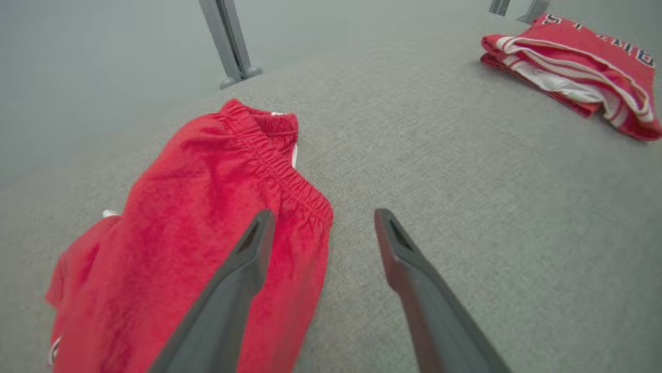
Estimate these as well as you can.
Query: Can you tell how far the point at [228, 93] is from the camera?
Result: 30.7 cm.
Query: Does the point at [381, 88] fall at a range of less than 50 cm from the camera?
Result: Yes.
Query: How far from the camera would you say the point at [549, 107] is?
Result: 26.2 cm.
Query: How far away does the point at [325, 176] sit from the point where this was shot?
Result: 20.5 cm.
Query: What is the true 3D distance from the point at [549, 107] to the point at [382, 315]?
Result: 28.0 cm.
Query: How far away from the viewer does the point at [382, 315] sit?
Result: 14.5 cm.
